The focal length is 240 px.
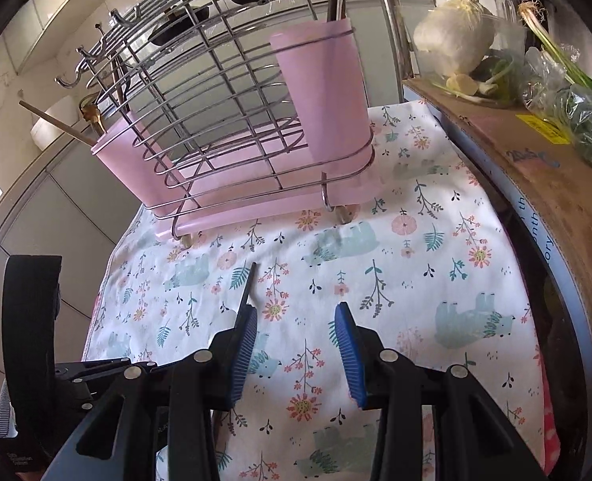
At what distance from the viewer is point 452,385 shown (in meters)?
0.06

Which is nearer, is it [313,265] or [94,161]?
[313,265]

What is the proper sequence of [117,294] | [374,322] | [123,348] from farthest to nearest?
[117,294] → [123,348] → [374,322]

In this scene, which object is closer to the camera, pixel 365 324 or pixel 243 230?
pixel 365 324

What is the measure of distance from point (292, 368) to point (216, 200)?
0.580 ft

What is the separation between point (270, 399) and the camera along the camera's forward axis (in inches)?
5.71

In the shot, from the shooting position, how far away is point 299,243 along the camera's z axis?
0.22 meters

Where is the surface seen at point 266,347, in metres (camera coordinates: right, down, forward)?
(-0.023, 0.082, 0.174)

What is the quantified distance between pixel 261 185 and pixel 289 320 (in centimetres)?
12.7

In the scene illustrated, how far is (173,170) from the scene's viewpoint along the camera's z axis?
0.25 meters

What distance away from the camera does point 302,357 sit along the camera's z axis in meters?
0.16

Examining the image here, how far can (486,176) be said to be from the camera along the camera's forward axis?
0.728ft

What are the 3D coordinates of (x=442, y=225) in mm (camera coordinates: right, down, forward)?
(128, -14, 187)

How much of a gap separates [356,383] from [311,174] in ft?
0.59

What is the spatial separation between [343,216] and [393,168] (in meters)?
0.08

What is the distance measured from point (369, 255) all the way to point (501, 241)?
116mm

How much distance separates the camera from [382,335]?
0.499ft

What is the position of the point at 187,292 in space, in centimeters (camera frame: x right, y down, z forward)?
(-11.2, 5.3, 23.0)

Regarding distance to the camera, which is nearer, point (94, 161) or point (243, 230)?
point (243, 230)

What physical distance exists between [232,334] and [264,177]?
0.14 metres

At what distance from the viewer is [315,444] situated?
115 mm

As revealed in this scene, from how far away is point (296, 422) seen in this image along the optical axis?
129 mm

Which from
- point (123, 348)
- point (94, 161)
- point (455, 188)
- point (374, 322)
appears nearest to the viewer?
point (374, 322)
